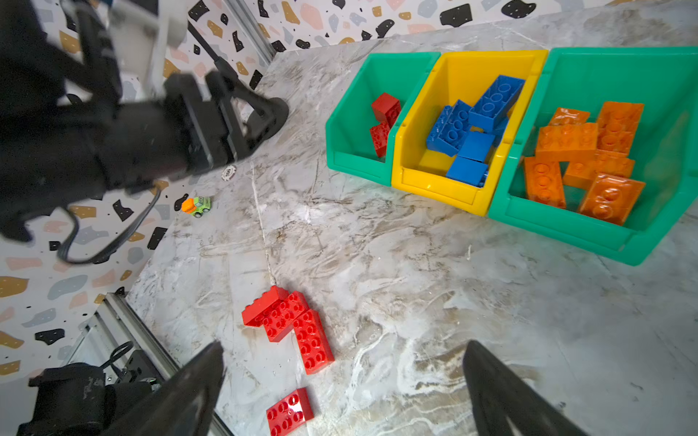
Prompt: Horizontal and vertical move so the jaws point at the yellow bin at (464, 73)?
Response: To center the yellow bin at (464, 73) on the tool axis, the gripper moves 161 mm right and 103 mm up.

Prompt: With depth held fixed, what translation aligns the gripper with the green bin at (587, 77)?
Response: Before approaching the green bin at (587, 77), the arm must first move 262 mm right and 96 mm up.

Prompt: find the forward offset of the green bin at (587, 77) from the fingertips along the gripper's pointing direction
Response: The along-axis distance from the fingertips to the green bin at (587, 77) works out to 238 mm.

